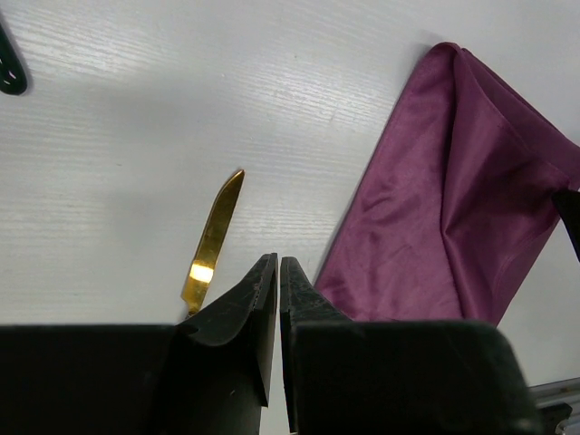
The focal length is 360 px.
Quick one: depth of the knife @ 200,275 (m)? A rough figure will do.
Roughly 0.26 m from the viewpoint.

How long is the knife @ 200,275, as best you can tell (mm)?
109 mm or so.

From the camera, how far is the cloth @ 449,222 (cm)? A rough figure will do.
Close to 33 cm.

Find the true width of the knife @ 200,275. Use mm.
It's about 16 mm across.

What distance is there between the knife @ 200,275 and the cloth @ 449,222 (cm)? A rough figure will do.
Roughly 23 cm in a straight line.

